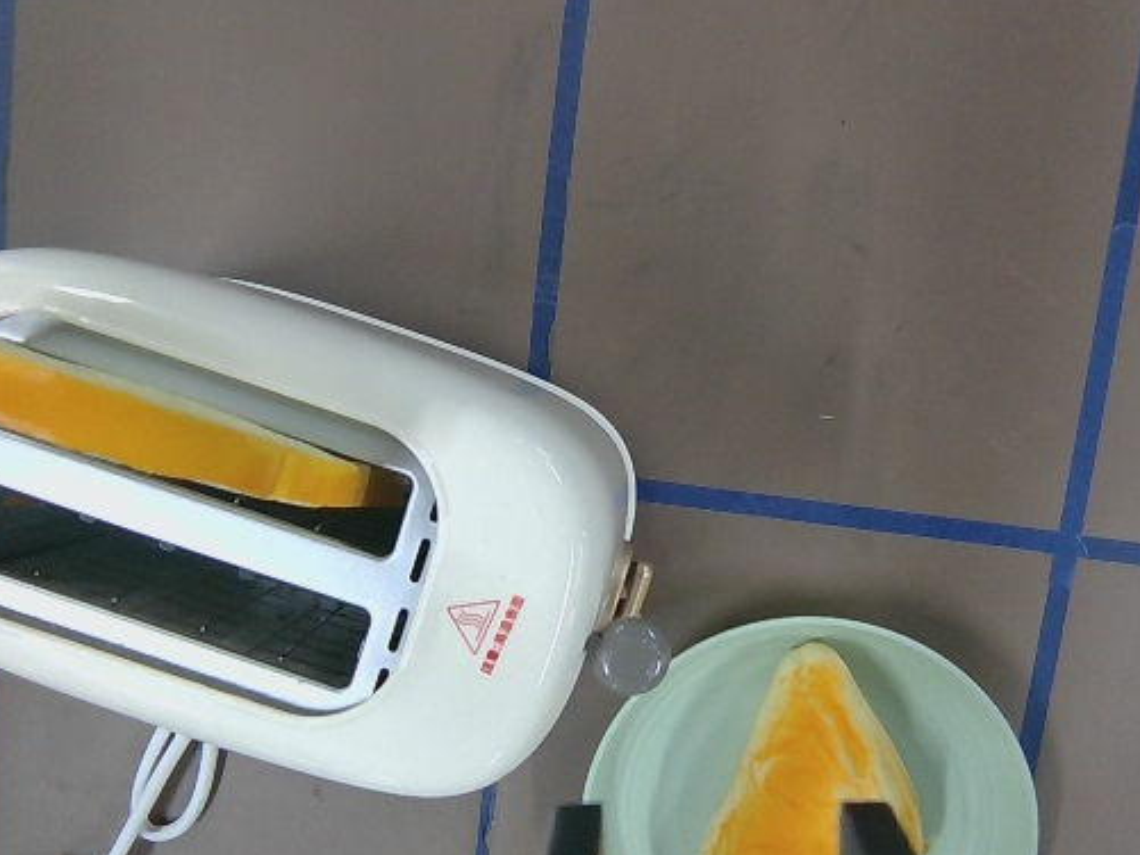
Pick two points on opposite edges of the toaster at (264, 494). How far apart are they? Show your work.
Real size ~ 13.5 cm
Edges: (185, 732), (328, 305)
Size in pixels = sqrt((328 - 185)**2 + (732 - 305)**2) = 450 px
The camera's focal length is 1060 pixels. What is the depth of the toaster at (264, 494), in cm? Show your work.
Depth = focal length * real size / size in pixels = 1060 * 13.5 / 450 = 31.8 cm
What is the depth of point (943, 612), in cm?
46.9
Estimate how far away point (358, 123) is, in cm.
45.0
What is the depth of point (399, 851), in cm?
49.8
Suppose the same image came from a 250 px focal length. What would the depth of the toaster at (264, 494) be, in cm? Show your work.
Depth = focal length * real size / size in pixels = 250 * 13.5 / 450 = 7.5 cm
